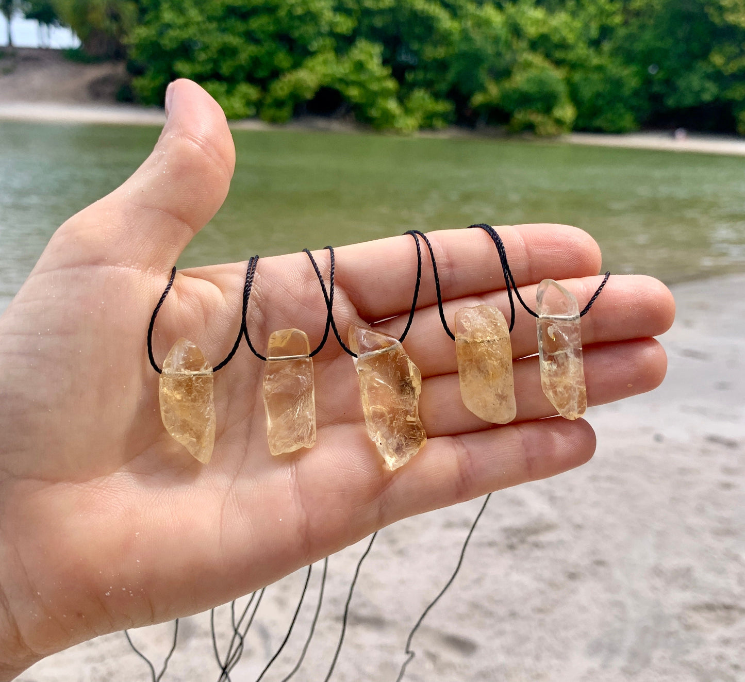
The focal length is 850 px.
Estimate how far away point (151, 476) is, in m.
0.188
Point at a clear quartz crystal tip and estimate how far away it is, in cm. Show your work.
Location: (561, 349)
Edge pixels: (550, 279), (570, 417)
Apparent size = sqrt((570 - 550)^2 + (417 - 279)^2) = 139 px
Physical size ≈ 3.2 cm
Distance from the camera = focal length * physical size / apparent size = 850 * 3.2 / 139 = 19.6 cm
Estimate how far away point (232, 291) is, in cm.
20.3
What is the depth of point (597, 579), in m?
0.226
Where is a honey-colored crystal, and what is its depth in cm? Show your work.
Location: (388, 395)
Edge pixels: (371, 329), (406, 462)
Apparent size = sqrt((406 - 371)^2 + (462 - 329)^2) = 138 px
Physical size ≈ 3.2 cm
Distance from the camera = focal length * physical size / apparent size = 850 * 3.2 / 138 = 19.7 cm
